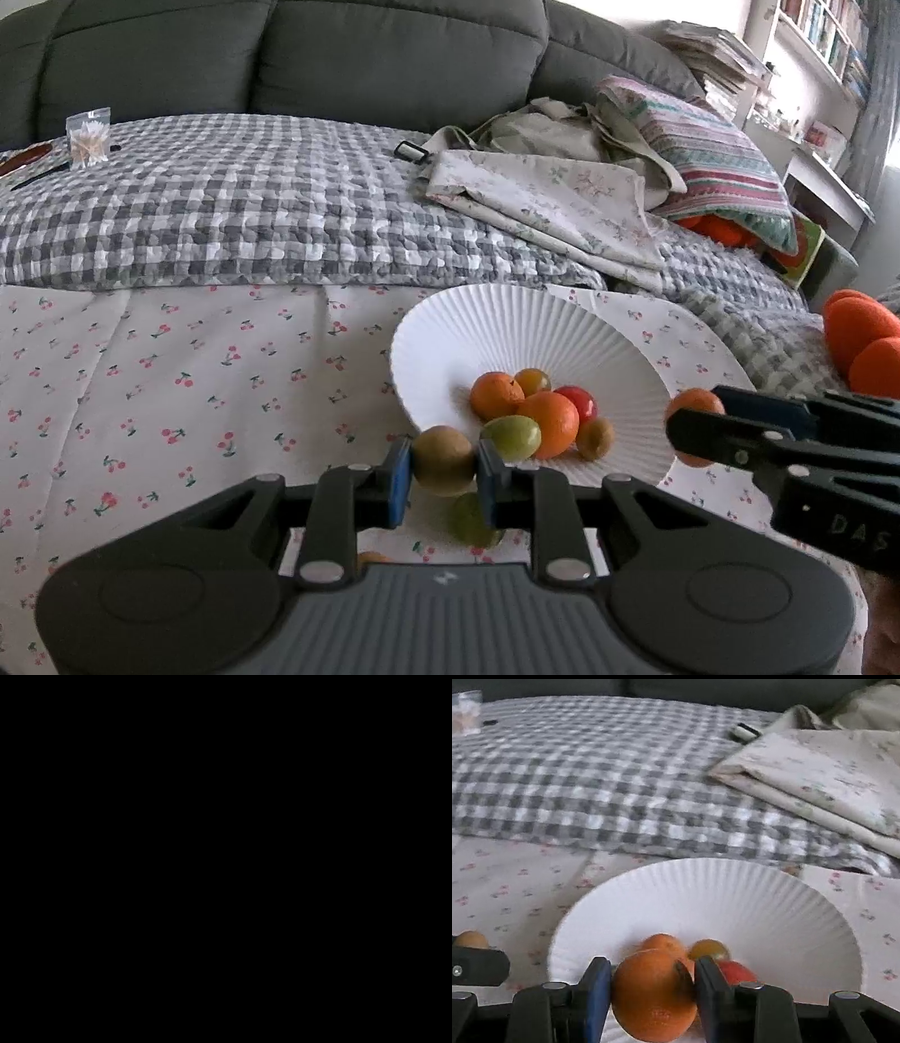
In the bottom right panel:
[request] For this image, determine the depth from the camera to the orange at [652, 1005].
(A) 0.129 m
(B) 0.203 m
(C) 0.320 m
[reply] A
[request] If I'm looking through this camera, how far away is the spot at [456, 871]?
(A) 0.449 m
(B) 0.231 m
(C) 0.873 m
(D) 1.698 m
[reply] A
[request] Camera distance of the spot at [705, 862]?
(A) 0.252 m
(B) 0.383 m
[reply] B
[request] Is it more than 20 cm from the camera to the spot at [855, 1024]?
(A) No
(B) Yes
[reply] A
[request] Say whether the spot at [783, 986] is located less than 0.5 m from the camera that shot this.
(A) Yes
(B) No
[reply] A
